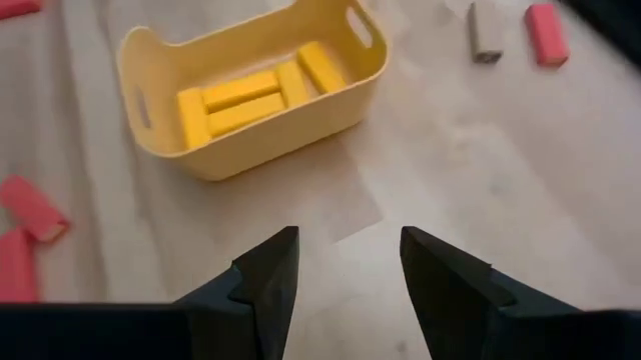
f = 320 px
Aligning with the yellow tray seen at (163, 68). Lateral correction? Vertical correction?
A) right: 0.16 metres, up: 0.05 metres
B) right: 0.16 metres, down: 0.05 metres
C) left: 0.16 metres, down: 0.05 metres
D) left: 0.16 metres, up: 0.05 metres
D
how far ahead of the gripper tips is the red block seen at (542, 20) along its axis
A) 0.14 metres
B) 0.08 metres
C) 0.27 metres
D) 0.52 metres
C
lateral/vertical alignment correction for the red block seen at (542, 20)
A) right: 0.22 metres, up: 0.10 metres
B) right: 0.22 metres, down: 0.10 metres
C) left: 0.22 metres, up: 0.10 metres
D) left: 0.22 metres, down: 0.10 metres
A
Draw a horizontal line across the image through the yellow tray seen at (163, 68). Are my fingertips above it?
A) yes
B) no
B
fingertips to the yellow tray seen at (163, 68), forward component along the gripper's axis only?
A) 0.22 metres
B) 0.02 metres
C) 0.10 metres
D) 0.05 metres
A
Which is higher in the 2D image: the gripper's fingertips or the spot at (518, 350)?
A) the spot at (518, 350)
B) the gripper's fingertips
B
